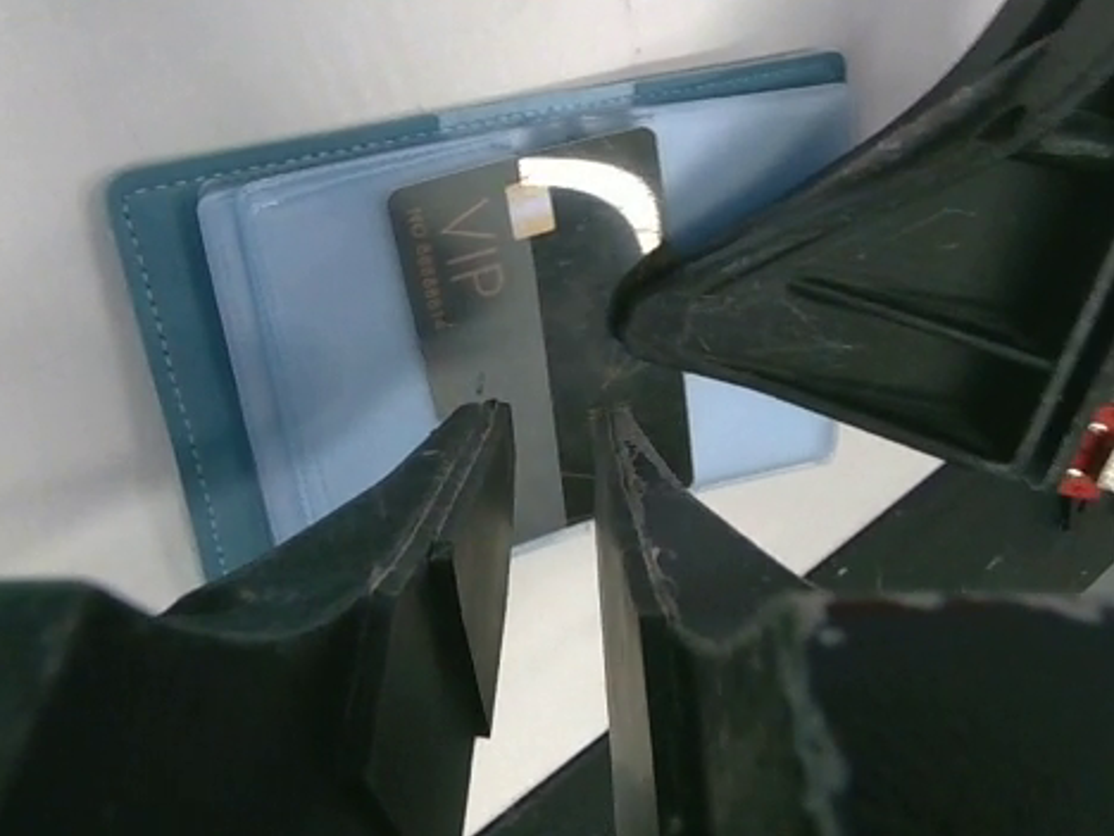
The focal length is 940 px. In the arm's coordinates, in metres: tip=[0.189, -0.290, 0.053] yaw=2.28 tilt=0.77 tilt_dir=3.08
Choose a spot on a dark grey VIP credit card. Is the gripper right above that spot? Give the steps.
Dark grey VIP credit card: at (515, 248)
Going straight down, the gripper lands at: (437, 335)
Error right in the image ~ 0.019 m
Error up in the image ~ 0.014 m
Image right, in the arm's axes = (cos(yaw), sin(yaw)) = (cos(2.28), sin(2.28)) = (-0.651, 0.759)
Image up, in the arm's axes = (-sin(yaw), cos(yaw)) = (-0.759, -0.651)
Move = error right * image right + error up * image up = 0.019 * (-0.651, 0.759) + 0.014 * (-0.759, -0.651) = (-0.023, 0.005) m
Goal = tip + move = (0.189, -0.290) + (-0.023, 0.005) = (0.166, -0.285) m
Length of the move = sqrt((-0.023)**2 + 0.005**2) = 0.024 m
Lined up (within 0.02 m)? 0.024 >= 0.02, so no
